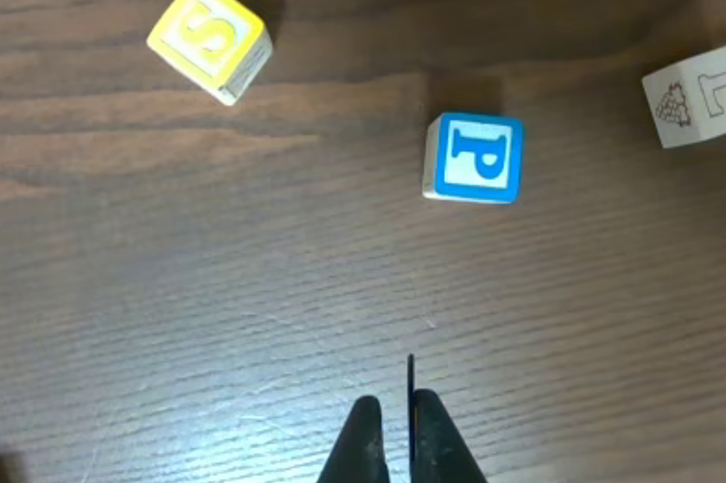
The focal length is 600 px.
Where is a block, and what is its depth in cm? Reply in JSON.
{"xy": [210, 37], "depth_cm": 20.2}
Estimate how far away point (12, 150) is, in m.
0.227
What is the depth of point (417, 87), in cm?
23.8
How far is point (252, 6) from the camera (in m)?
0.233
